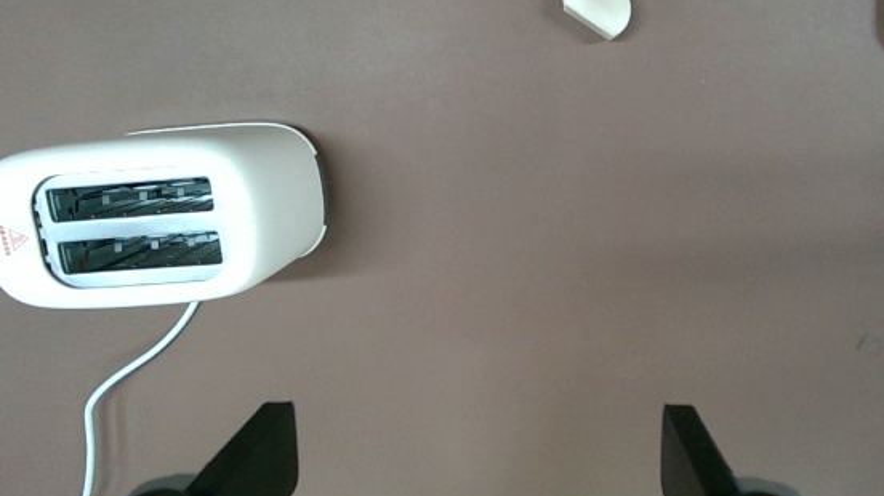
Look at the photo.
[INFO] gripper-frame vertical shift to the white appliance seen at 172,215: Up 2.9 centimetres.
[INFO] the white appliance seen at 172,215 left or right of hand: Left.
[INFO] the white appliance seen at 172,215 z distance from camera: 47.1 centimetres.
